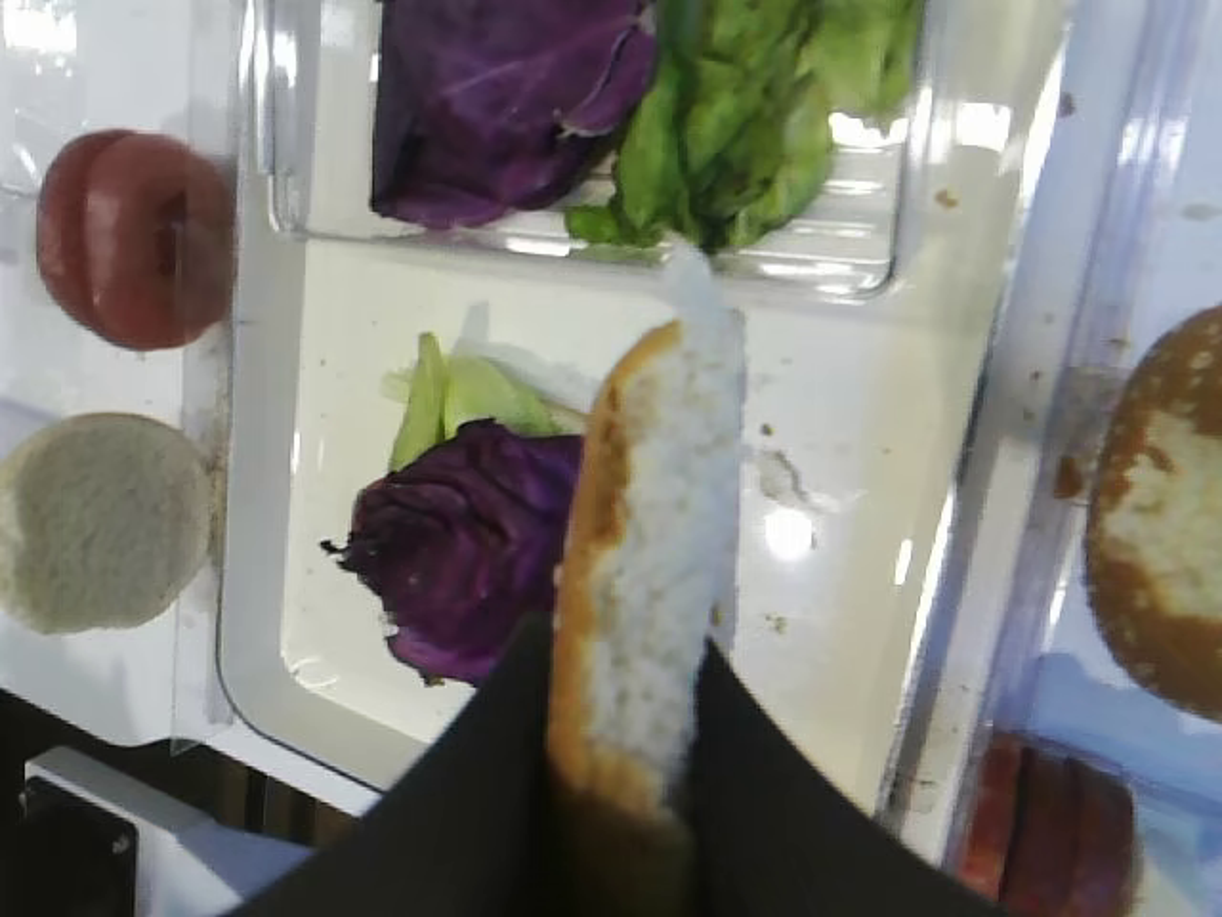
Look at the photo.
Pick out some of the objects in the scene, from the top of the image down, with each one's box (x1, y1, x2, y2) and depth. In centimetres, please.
1. purple cabbage: [370, 0, 657, 229], 27.9 cm
2. clear plastic container: [0, 0, 242, 745], 38.6 cm
3. clear plastic container: [890, 0, 1222, 917], 26.6 cm
4. clear plastic container: [256, 0, 1008, 298], 33.3 cm
5. white tray: [220, 0, 1064, 808], 27.2 cm
6. purple cabbage: [323, 420, 582, 684], 27.9 cm
7. red tomato: [959, 736, 1022, 900], 22.3 cm

